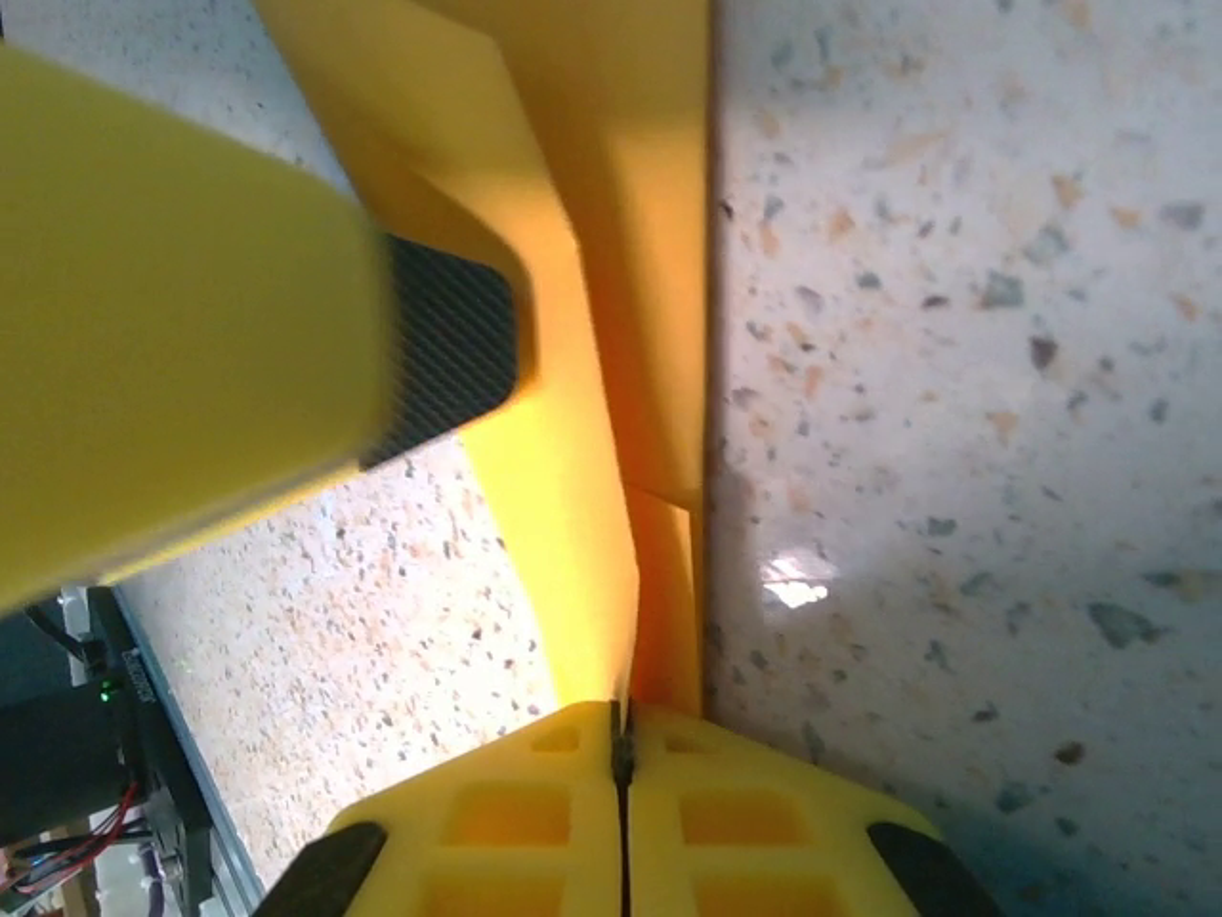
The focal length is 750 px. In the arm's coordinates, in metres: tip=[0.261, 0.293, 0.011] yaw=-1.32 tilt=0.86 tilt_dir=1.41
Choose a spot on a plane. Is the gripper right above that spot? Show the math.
Plane: at (600, 230)
Going straight down, the gripper lands at: (652, 730)
Gap right in the picture ≈ -0.004 m
Gap up in the picture ≈ 0.063 m
Picture right, in the arm's axes = (cos(yaw), sin(yaw)) = (cos(-1.32), sin(-1.32)) = (0.248, -0.969)
Picture up, in the arm's axes = (-sin(yaw), cos(yaw)) = (0.969, 0.248)
Move = gap right × picture right + gap up × picture up = -0.004 × (0.248, -0.969) + 0.063 × (0.969, 0.248) = (0.060, 0.019) m
Goal = tip + move = (0.261, 0.293) + (0.060, 0.019) = (0.321, 0.312) m
Distance to move = √(0.060² + 0.019²) = 0.063 m
Lined up (within 0.02 m)? 0.063 ≥ 0.02, so no
